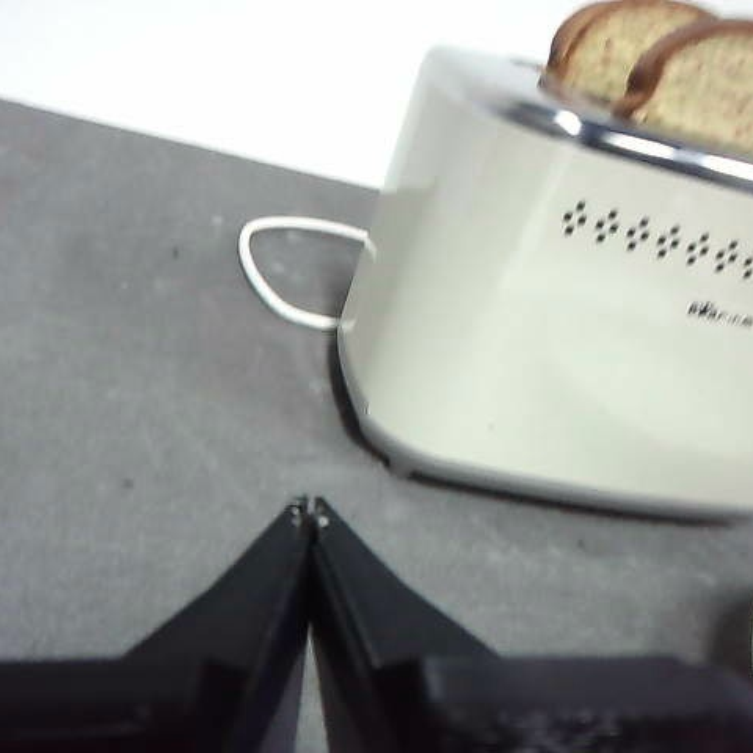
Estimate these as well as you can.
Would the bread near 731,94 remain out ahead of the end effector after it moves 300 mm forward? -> no
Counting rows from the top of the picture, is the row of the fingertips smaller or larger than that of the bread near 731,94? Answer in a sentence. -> The row number is larger for the fingertips.
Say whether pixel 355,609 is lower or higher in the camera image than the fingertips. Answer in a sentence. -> In the camera image, pixel 355,609 appears lower than the fingertips.
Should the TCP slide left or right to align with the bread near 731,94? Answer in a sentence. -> The answer is right.
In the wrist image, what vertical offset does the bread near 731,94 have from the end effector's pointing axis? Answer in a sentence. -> Go 78 mm up.
